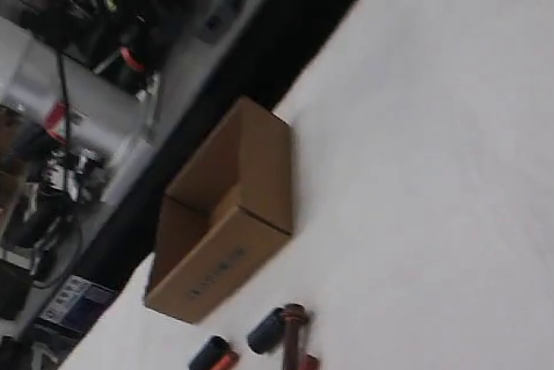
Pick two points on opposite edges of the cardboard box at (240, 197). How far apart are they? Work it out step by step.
Actual size ≈ 20.1 cm
Opposite edges: (154, 308), (290, 134)
Apparent size = √((290 − 154)² + (308 − 134)²) = 221 px
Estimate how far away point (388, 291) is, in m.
0.336
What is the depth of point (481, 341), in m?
0.267
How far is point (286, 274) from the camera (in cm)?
44.2
